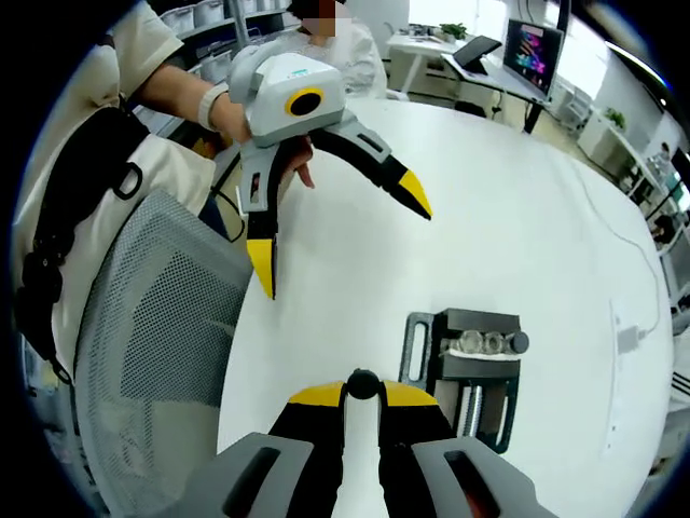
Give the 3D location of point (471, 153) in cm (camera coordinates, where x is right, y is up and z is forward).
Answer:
(21.2, 22.2, 34.4)

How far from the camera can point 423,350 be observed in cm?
21.4

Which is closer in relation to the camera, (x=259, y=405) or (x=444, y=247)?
(x=259, y=405)

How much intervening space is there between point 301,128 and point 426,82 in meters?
3.342

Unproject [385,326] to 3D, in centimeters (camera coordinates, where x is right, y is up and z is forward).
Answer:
(2.9, -5.4, 22.8)

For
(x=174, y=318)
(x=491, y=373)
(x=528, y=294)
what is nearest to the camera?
(x=491, y=373)

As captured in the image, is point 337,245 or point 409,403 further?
point 337,245

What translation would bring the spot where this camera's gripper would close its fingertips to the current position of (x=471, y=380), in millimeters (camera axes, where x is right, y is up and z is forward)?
(93, -29, 37)

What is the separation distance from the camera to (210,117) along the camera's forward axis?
0.569 ft

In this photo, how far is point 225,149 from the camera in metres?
1.356

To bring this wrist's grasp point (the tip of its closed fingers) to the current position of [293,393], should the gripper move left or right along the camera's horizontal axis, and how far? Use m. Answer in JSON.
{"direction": "left", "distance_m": 0.068}

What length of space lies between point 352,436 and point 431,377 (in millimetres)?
97

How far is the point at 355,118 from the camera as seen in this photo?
7.09 inches

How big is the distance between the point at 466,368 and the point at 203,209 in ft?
1.109

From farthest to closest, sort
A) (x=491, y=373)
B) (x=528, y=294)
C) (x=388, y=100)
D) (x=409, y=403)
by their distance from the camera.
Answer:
(x=388, y=100) → (x=528, y=294) → (x=491, y=373) → (x=409, y=403)

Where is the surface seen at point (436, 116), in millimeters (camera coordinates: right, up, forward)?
(179, 357, 407)

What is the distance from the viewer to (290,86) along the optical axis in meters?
0.106

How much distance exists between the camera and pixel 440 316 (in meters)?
0.203

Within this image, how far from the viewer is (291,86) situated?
0.106 m

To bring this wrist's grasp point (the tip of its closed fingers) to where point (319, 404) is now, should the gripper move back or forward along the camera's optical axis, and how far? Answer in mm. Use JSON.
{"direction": "back", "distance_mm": 46}

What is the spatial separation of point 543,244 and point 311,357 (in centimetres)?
35.8

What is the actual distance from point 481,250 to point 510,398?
0.183 metres

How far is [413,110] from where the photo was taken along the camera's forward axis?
41.6cm

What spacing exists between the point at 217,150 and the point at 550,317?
1.963 m

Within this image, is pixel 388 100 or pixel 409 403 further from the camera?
pixel 388 100

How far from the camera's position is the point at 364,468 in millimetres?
166

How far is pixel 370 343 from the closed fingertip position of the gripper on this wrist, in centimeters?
9.6
